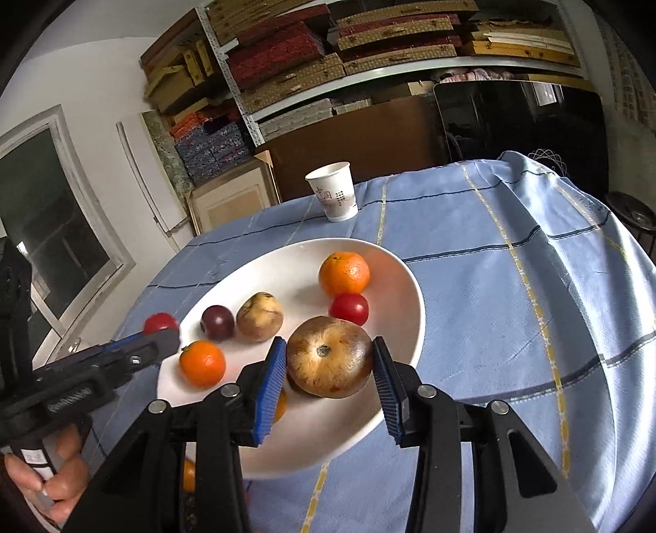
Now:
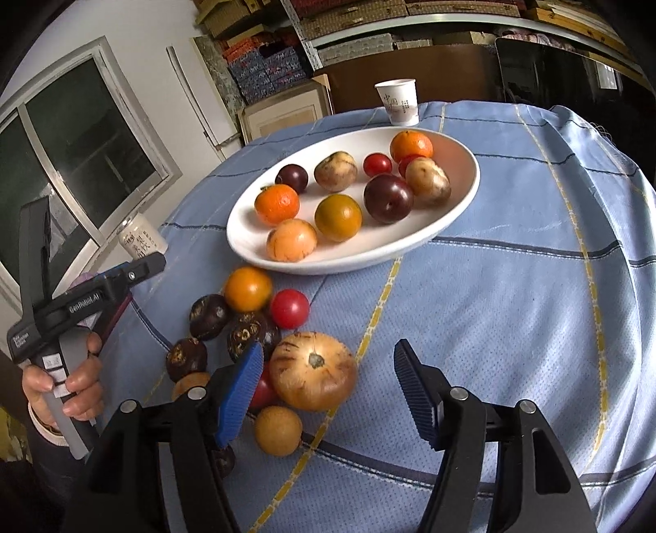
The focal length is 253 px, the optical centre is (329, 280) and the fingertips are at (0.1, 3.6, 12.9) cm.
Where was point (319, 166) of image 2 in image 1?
[240, 314]
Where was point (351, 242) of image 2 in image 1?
[276, 430]
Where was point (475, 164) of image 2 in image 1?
[417, 289]
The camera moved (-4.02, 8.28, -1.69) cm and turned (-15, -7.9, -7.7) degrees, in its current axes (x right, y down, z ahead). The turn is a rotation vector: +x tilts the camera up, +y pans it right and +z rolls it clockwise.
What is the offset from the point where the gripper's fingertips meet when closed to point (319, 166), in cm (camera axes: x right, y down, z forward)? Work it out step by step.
Same point in image 1: (240, 314)
Lens distortion: too large to triangulate
Depth by eye: about 25.0 cm
Right of the camera: about -1.1 cm
Down from the camera: about -12.0 cm
From the fingertips = (right, down, depth) - fingertips = (-1.1, -12.0, 25.0) - (0.1, 3.6, 12.9) = (-1.2, -15.6, 12.1) cm
If I closed now, would that point be between the fingertips? no
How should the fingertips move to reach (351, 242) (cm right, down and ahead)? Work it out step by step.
Same point in image 1: (276, 430)
Lens distortion: too large to triangulate
Depth by eye: about 20.4 cm
Right of the camera = (x - centre x) * depth / focal length = (351 - 329) * 20.4 / 253 = 1.8 cm
Down from the camera = (y - centre y) * depth / focal length = (242 - 280) * 20.4 / 253 = -3.1 cm
From the fingertips = (right, down, depth) - fingertips = (1.8, -3.1, 20.4) - (0.1, 3.6, 12.9) = (1.7, -6.7, 7.5) cm
If I closed now, would that point be between the fingertips? no
